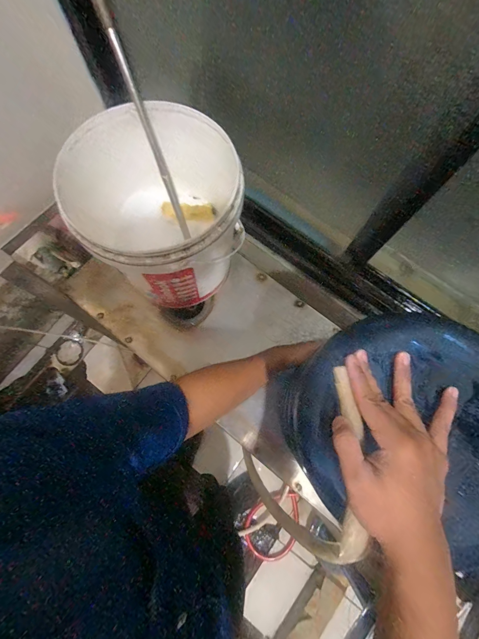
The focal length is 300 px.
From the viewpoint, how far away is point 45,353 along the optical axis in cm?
129.3

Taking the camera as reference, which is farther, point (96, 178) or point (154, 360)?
point (154, 360)

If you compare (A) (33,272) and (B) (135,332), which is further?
(A) (33,272)

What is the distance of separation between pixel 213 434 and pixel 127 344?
28.98 inches

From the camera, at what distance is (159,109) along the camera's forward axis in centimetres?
52.8

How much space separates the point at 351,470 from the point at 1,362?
4.295 feet

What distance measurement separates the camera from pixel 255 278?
0.741 m

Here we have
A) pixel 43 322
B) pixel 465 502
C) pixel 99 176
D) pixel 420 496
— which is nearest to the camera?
pixel 420 496

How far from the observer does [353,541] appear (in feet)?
0.906

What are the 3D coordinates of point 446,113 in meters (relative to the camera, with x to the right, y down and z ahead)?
(0.393, -0.391, 0.562)

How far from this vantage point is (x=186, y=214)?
67.6cm

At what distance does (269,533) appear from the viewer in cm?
119.4

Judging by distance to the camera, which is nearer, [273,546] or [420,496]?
[420,496]

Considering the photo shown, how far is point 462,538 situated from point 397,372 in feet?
1.337

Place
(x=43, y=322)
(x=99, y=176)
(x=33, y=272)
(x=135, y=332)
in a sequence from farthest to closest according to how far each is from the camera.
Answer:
(x=43, y=322) > (x=33, y=272) > (x=135, y=332) > (x=99, y=176)

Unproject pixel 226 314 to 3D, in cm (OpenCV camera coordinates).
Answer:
(-3.3, -1.3, 73.3)

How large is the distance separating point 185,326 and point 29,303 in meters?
0.690

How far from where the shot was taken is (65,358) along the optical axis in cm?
133.1

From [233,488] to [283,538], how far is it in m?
0.268

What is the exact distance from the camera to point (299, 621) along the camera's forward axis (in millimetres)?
1075

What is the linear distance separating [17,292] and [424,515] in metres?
1.189

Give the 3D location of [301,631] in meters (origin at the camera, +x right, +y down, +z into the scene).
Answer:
(0.221, 1.116, 1.061)

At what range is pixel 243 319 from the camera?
2.428 ft
